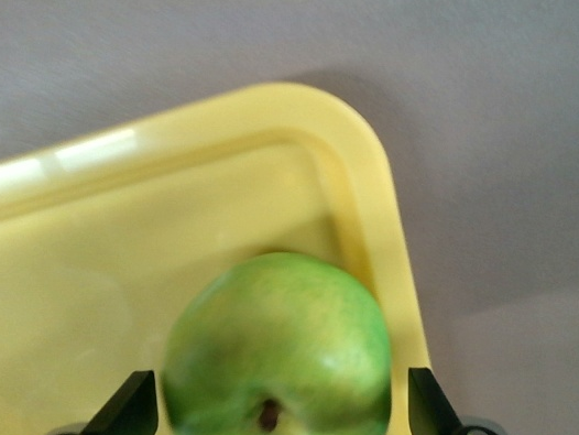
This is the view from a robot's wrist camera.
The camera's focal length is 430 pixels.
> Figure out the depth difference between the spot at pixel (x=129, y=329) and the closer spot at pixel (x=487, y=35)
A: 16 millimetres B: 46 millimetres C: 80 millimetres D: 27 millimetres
B
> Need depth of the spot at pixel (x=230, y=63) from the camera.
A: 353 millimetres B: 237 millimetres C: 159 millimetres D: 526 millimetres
C
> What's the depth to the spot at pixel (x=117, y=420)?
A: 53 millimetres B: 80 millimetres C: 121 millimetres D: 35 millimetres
C
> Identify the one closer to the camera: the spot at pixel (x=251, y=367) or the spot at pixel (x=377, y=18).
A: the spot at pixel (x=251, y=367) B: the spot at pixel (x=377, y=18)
A
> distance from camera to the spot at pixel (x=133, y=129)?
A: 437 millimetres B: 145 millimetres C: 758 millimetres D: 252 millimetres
B
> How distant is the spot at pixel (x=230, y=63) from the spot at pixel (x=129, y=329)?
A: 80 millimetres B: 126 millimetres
B
